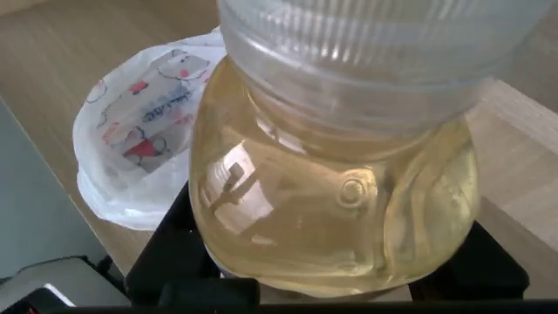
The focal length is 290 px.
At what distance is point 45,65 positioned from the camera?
1.539ft

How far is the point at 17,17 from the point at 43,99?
21.3 cm

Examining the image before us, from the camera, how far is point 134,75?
0.443 m

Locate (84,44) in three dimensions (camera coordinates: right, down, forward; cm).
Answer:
(-35.0, -19.8, 50.3)

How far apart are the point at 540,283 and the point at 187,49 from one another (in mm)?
629

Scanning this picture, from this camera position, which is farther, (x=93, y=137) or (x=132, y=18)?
(x=132, y=18)

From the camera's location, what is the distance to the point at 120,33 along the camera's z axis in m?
0.527

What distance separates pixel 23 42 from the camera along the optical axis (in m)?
0.488

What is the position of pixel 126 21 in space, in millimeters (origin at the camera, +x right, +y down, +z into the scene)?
(-296, -257, 545)

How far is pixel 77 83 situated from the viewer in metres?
0.458

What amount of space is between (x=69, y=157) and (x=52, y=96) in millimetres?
122

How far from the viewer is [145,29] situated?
0.540 m

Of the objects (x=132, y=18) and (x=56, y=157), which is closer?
(x=56, y=157)

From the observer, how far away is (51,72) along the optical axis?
46.3 cm

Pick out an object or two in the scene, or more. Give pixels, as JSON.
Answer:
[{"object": "shopping bag", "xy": [139, 131]}, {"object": "bottle", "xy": [331, 209]}]

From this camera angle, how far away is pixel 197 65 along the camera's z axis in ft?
1.564

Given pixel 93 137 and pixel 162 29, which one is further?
pixel 162 29

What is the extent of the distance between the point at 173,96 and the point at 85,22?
25.6 centimetres
